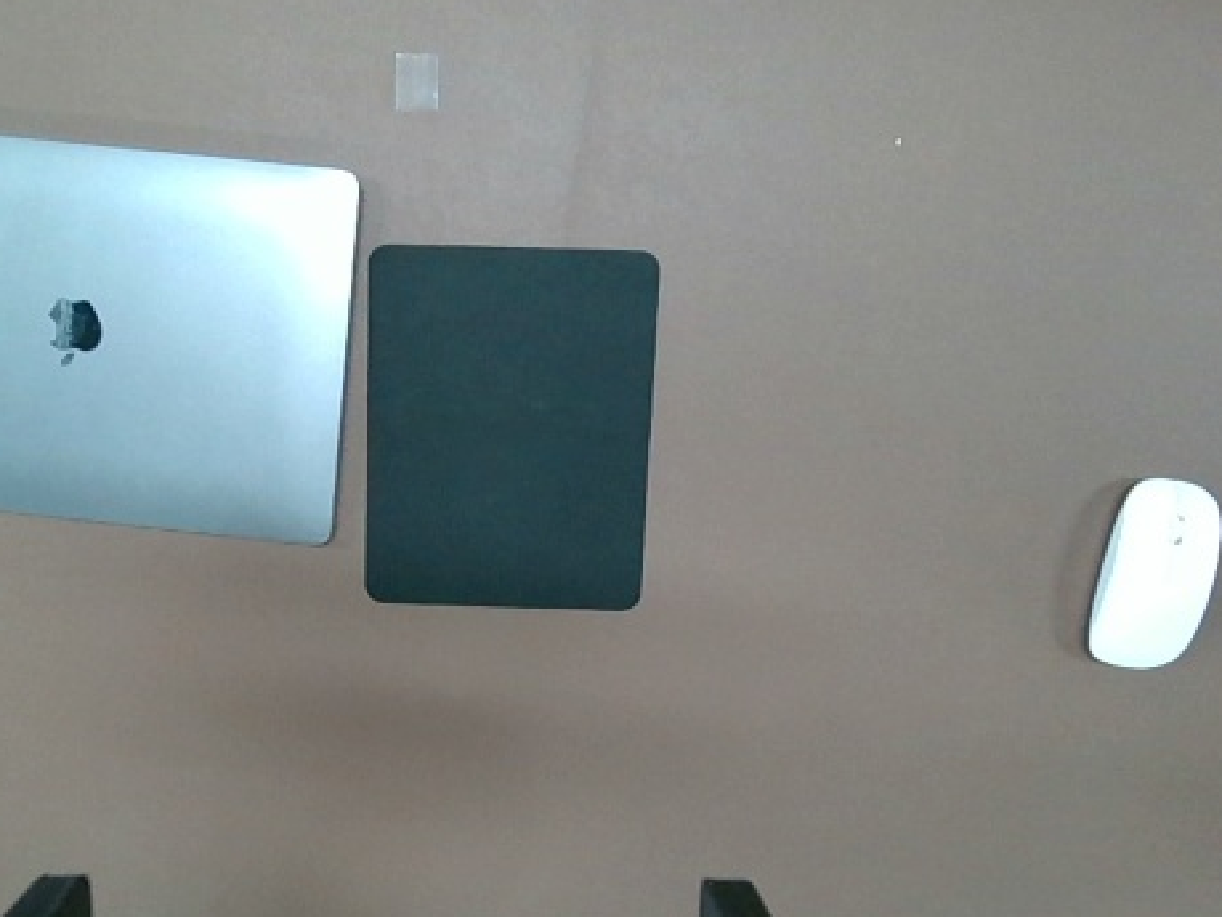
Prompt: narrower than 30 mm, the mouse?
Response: Nope.

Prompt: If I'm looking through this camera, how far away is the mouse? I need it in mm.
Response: 578 mm.

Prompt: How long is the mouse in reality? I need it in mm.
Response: 112 mm.

